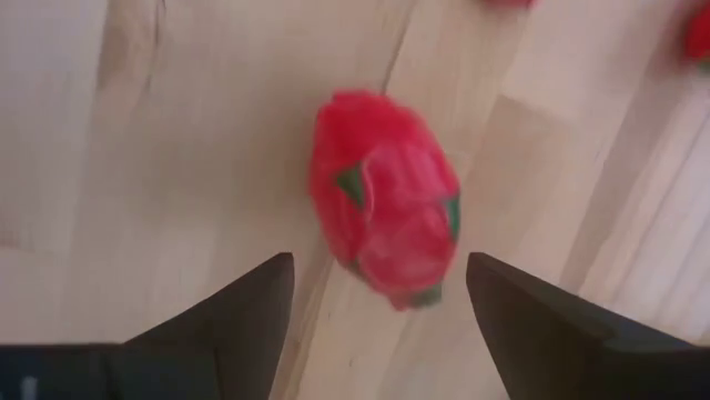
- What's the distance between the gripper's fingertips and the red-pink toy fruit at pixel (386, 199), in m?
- 0.022m
